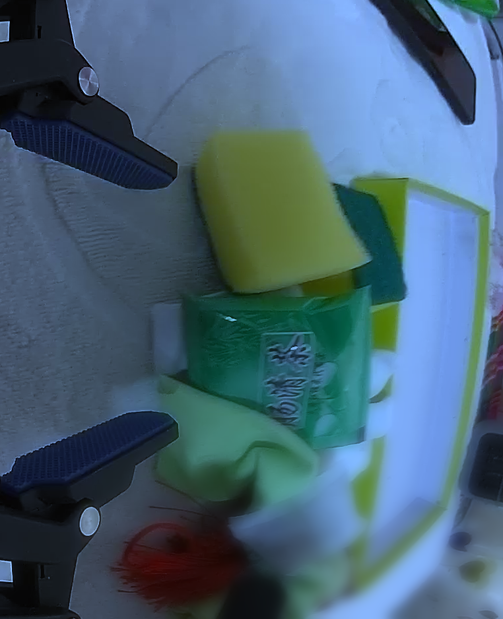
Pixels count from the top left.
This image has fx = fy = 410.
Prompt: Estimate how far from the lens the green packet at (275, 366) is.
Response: Around 14 cm.

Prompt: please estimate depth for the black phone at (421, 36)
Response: Around 23 cm.

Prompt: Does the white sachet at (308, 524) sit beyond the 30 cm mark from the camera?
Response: No.

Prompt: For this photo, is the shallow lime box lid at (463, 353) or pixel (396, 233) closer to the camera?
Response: Pixel (396, 233).

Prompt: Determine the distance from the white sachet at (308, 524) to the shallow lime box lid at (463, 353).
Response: Around 23 cm.

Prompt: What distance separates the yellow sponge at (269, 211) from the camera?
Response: Around 13 cm.

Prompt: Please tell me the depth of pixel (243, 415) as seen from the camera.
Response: Around 14 cm.

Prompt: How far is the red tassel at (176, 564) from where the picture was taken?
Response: Around 15 cm.

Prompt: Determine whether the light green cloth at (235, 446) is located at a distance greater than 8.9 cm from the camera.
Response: Yes.

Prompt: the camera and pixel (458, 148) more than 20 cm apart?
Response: Yes.

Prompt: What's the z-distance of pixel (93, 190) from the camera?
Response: Around 13 cm.

